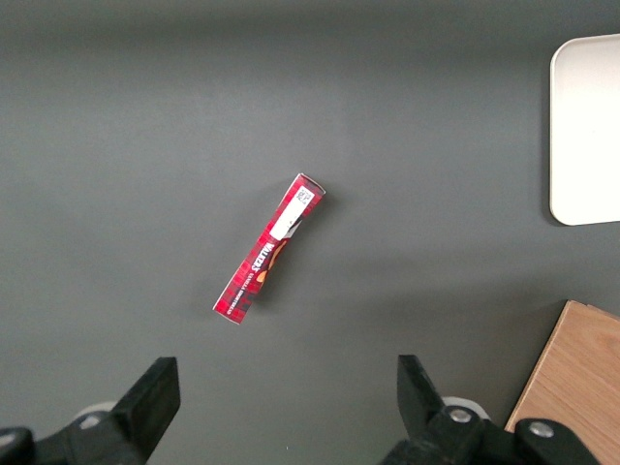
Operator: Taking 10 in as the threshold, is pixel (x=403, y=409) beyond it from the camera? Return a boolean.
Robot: false
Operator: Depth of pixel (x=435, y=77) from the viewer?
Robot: About 52.2 cm.
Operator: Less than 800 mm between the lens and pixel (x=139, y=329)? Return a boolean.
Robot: true
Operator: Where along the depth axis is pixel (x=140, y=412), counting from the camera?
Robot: Roughly 11.1 cm.
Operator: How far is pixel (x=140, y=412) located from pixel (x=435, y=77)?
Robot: roughly 54.3 cm
